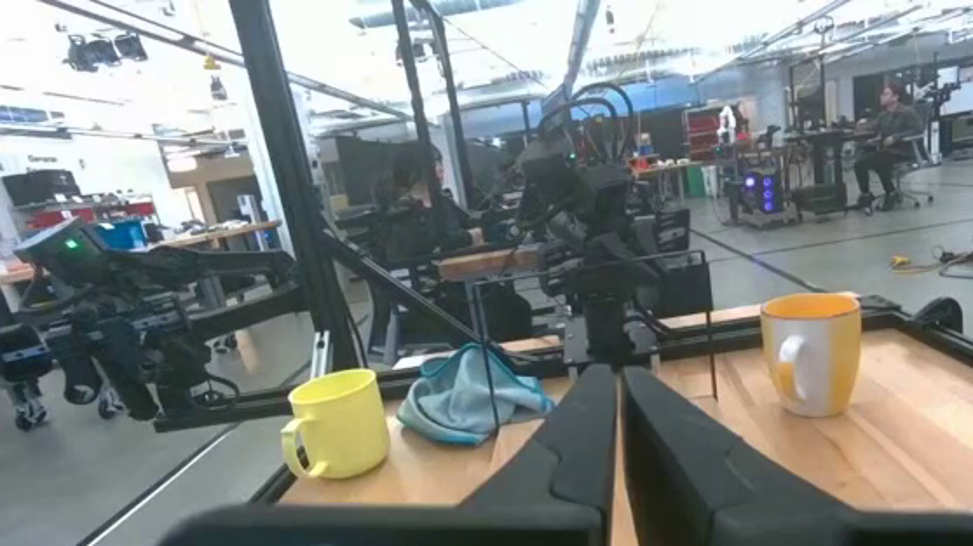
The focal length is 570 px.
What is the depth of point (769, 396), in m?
0.60
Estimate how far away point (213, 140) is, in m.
4.09
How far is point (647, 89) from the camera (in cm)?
464.8
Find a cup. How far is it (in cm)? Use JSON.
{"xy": [811, 321], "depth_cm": 51.2}
